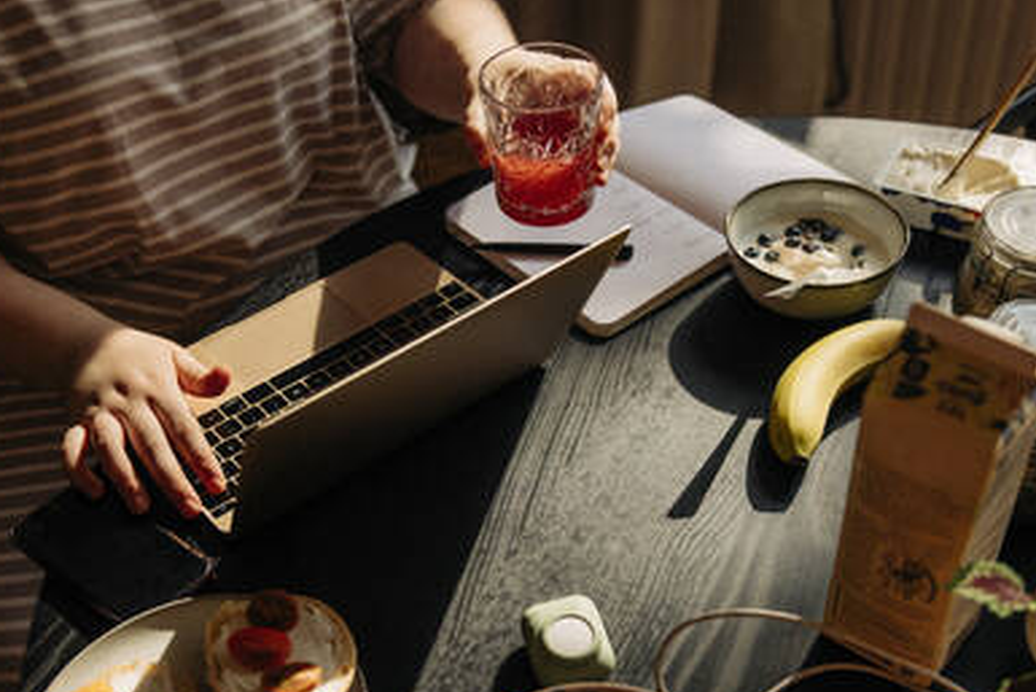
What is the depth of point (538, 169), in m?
1.233
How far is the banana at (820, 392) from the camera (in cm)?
108.9
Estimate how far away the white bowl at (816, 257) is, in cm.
121.3
